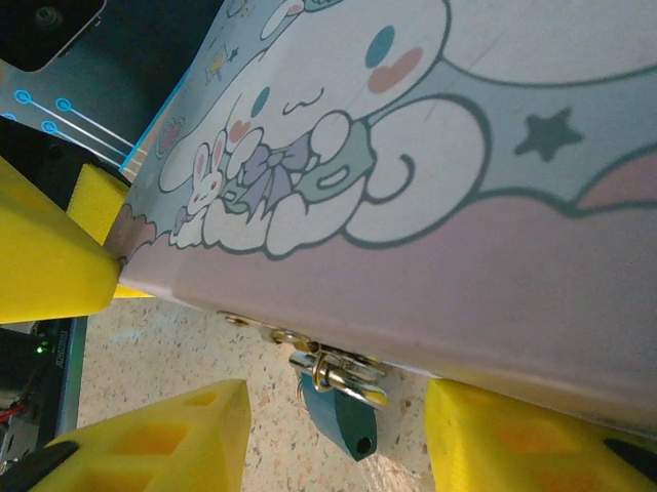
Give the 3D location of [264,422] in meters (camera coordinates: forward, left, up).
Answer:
(0.154, 0.025, -0.066)

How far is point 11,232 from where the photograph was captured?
3.47 inches

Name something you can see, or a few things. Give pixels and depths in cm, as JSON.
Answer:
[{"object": "padlock", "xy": [343, 411], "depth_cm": 11.0}]

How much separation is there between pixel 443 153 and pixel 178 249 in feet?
0.21

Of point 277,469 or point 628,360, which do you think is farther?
point 277,469

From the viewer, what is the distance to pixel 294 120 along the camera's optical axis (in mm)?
75

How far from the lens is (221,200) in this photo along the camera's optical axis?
3.26 inches

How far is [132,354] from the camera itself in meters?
0.26

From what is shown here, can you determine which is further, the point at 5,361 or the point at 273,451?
the point at 5,361

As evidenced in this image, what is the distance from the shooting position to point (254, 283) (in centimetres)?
6.2

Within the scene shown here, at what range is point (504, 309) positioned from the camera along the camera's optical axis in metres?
0.04

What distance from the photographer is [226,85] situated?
0.11 m

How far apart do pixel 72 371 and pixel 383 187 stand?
14.44 inches

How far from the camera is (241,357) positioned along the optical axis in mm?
180

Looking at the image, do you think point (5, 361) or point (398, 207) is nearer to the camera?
point (398, 207)

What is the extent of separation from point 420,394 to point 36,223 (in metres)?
0.11

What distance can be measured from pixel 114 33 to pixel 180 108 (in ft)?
1.61

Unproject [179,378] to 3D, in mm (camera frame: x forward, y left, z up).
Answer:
(209, 79, -67)
